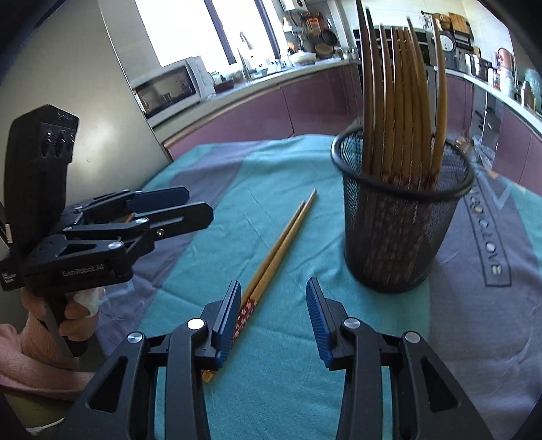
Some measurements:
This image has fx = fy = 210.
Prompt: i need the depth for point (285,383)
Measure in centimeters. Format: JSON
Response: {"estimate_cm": 11.7}

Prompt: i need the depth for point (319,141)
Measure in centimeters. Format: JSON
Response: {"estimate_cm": 30.8}

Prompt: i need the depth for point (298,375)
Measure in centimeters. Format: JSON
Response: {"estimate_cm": 11.9}

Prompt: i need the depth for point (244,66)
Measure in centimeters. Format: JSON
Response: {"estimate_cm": 120.4}

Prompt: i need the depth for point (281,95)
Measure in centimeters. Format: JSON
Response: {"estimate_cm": 95.1}

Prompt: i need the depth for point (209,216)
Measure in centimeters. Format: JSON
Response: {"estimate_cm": 13.4}

